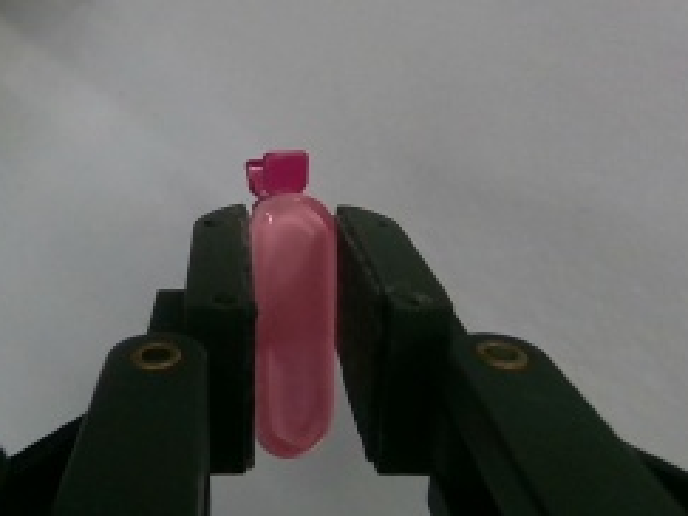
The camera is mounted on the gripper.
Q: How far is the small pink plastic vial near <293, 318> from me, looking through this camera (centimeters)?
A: I'd estimate 10 cm.
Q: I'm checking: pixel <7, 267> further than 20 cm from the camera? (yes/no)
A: no
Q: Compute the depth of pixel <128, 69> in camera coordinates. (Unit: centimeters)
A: 16 cm.
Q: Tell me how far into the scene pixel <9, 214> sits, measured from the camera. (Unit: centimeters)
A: Roughly 15 cm from the viewpoint.
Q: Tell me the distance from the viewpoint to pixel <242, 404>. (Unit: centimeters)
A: 8 cm from the camera.
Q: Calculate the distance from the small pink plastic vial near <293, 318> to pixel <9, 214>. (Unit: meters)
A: Roughly 0.10 m.
